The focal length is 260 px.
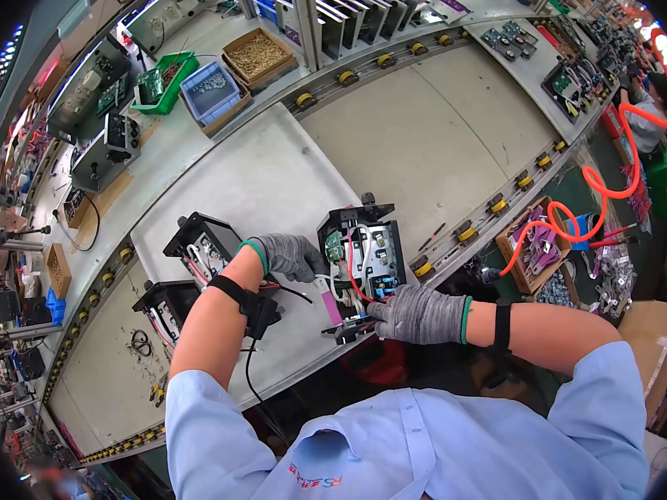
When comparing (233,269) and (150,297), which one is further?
(150,297)

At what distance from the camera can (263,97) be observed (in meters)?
0.60

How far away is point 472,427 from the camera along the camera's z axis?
23.4cm

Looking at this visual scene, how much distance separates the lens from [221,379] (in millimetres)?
266

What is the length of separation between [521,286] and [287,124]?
0.72m

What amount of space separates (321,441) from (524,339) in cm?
30.4

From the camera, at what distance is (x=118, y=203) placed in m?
0.60

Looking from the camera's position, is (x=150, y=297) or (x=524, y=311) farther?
(x=150, y=297)

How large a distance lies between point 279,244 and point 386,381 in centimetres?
66.7

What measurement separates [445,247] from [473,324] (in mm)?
337

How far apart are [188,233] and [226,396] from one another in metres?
0.32

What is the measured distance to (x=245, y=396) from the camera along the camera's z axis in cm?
56.5

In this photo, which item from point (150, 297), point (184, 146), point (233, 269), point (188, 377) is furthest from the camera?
point (184, 146)

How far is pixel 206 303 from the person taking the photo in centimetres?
29.2

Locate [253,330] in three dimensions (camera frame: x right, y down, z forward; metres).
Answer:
(-0.124, 0.122, 0.367)

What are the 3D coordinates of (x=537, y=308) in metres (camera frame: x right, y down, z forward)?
(0.242, 0.070, 0.226)

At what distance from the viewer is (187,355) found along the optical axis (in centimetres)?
25.0

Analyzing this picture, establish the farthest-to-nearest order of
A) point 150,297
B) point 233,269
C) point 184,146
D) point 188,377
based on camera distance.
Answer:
point 184,146, point 150,297, point 233,269, point 188,377

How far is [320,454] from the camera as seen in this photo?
10.25 inches

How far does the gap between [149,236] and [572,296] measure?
1.25 m

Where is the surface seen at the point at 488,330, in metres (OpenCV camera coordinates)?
(0.202, 0.105, 0.279)

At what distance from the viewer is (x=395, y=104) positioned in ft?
2.21

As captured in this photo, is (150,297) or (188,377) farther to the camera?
(150,297)
